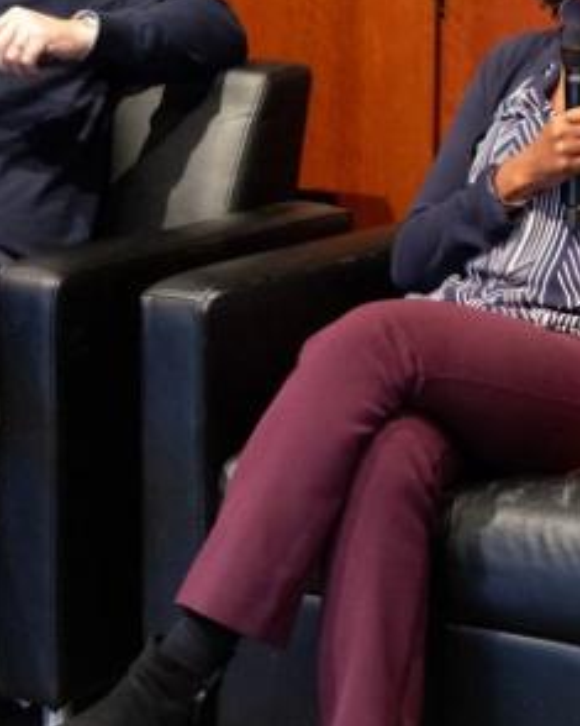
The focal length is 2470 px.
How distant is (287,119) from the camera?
11.2 feet

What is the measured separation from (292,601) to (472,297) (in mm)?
510

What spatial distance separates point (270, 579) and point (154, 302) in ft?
1.42

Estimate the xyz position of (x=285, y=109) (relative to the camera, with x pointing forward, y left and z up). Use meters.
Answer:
(3.39, 0.01, 0.35)

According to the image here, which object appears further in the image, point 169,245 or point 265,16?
point 265,16

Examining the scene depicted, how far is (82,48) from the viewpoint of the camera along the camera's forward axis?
3221 millimetres

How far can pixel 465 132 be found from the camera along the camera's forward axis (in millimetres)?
3053

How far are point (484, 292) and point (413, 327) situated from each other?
0.81 ft

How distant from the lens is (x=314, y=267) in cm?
303

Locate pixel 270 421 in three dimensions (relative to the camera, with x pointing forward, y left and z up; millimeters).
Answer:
(2650, 21, -62)

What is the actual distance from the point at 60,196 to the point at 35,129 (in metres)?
0.09

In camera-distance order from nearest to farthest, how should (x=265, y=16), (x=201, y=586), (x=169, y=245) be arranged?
(x=201, y=586)
(x=169, y=245)
(x=265, y=16)

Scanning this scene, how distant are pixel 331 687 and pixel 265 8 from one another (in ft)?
5.55

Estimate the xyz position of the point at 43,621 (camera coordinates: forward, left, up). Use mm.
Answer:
(2980, 298, -311)

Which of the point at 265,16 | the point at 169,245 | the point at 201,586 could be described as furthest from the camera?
the point at 265,16

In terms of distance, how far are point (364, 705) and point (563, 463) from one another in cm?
38

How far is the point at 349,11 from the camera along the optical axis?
392 centimetres

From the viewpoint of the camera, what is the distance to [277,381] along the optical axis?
297 cm

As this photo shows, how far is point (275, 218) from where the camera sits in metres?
3.28

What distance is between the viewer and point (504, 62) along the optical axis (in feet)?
10.1

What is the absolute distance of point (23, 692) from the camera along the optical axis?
3.02 metres

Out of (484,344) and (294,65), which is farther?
(294,65)

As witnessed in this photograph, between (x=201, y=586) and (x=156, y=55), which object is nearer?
(x=201, y=586)
